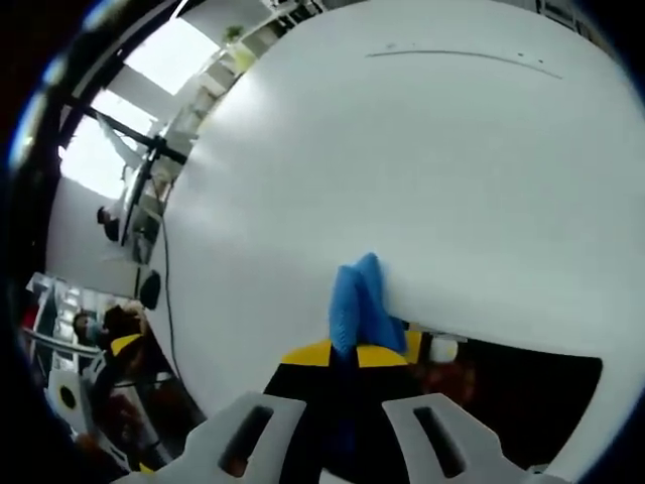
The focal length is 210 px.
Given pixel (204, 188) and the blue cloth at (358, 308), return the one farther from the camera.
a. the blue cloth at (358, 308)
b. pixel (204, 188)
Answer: b
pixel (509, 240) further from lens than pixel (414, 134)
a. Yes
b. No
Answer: b
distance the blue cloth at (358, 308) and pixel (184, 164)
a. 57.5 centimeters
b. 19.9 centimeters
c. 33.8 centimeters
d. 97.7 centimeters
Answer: a
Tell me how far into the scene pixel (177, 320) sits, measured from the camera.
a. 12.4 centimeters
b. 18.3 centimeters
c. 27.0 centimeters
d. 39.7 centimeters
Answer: c
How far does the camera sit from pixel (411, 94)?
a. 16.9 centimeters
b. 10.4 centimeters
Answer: a
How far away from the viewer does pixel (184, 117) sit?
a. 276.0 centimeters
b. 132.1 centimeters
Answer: a
